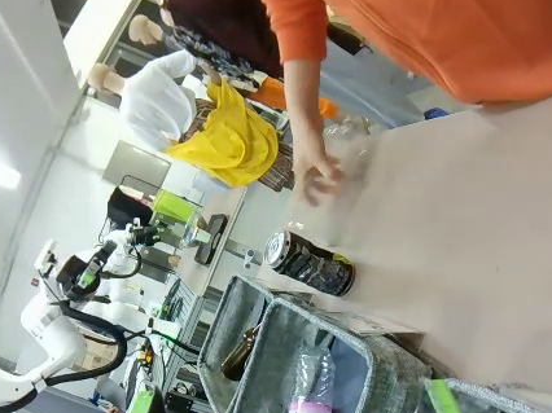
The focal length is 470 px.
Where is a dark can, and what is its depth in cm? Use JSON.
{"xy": [292, 256], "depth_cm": 63.8}
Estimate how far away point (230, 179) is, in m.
2.625
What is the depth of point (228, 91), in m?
2.441
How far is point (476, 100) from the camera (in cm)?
50.5
